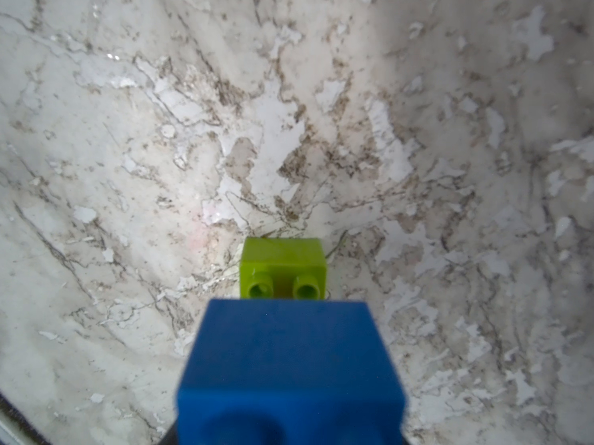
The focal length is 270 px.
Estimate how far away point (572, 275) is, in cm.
11.8
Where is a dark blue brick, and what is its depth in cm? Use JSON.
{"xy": [290, 372], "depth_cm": 5.7}
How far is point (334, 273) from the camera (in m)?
0.118
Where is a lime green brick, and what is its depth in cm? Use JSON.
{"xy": [283, 262], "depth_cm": 9.6}
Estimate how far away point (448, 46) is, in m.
0.089
